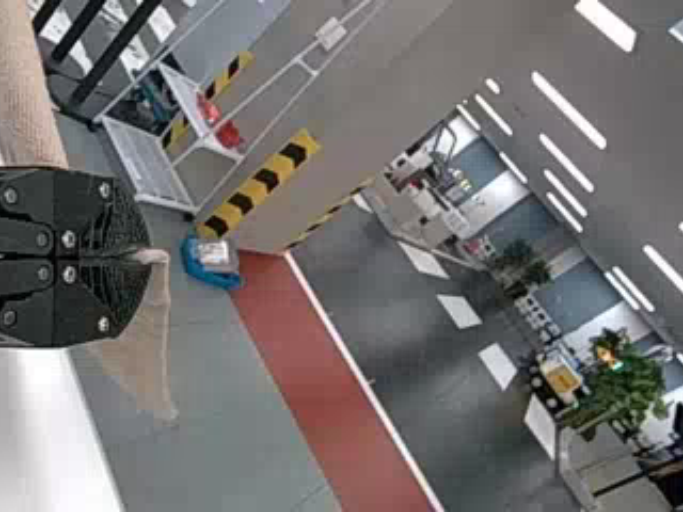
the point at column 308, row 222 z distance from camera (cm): 291.0
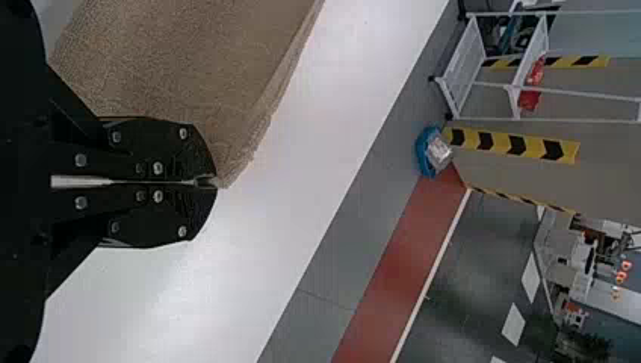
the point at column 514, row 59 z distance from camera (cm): 226.0
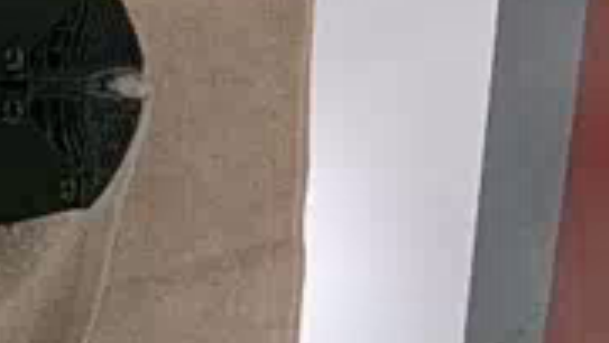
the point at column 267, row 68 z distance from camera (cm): 40.0
